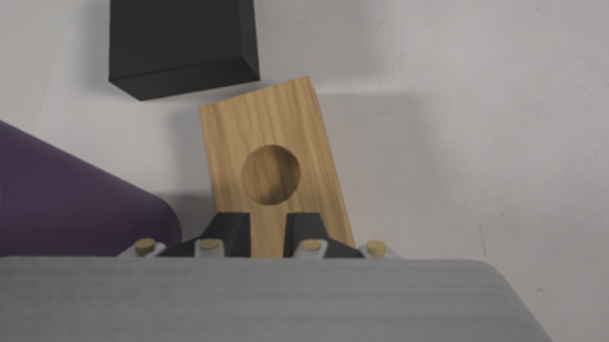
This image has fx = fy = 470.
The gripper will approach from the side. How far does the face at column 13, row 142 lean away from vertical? Approx. 6 deg
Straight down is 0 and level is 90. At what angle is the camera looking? Approx. 15 deg
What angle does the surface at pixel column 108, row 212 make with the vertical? Approx. 5 deg
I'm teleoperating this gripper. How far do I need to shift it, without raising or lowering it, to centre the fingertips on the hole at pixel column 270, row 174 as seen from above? Approx. 2.7 cm
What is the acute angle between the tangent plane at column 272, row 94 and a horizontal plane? Approx. 0 deg
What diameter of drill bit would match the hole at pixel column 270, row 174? Approx. 2.4 cm
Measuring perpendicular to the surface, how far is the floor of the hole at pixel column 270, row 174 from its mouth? Approx. 1.0 cm
